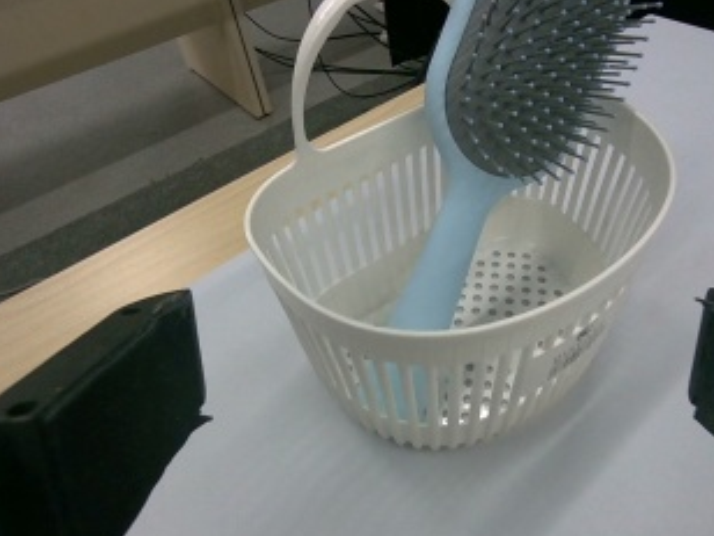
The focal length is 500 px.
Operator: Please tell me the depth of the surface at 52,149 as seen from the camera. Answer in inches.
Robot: 68.6in
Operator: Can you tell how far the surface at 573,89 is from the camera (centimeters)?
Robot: 19.4cm
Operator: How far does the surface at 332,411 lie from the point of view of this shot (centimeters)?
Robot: 24.5cm
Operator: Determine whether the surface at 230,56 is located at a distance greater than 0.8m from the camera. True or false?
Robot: true
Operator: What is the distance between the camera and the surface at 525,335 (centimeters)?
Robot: 14.6cm
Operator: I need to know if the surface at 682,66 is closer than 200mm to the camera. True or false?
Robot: false
